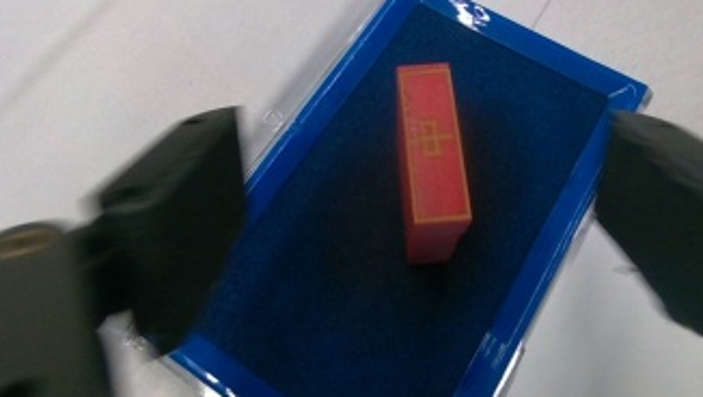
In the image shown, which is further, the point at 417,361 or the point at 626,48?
the point at 626,48

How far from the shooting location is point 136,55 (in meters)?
0.17

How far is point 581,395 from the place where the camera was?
4.75 inches

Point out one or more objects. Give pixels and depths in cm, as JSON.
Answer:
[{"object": "shallow blue-lined box", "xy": [333, 285], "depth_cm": 12.2}, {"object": "small red block", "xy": [430, 156], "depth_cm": 9.6}]

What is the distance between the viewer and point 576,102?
13.2 centimetres

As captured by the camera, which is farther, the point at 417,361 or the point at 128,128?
the point at 128,128

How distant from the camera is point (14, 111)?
16.6cm

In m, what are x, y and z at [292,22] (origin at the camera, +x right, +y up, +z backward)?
(-0.021, 0.063, -0.167)

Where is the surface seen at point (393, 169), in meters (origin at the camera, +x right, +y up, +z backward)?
(0.012, 0.008, -0.131)

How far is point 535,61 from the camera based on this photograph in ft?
0.45

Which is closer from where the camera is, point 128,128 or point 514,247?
point 514,247

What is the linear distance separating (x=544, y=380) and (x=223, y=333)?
8.5 centimetres

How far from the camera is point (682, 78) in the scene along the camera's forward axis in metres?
0.15

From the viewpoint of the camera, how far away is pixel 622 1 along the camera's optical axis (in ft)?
0.52

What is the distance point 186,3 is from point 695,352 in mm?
199

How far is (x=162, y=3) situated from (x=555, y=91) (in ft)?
0.47

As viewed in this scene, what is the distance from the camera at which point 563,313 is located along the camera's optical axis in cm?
12.7

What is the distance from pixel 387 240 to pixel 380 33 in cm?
6.4
